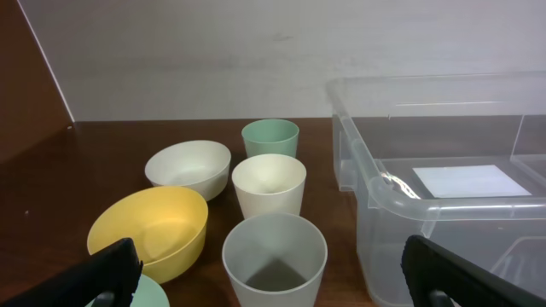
Query: Sorting detections by x descending, would the container at (448, 123) come before or after an object sitting exactly at the image centre?
Result: Before
Query: If this photo were printed as a transparency, would the bowl at (158, 217) appear on the left or right when viewed face-down?
Result: Right
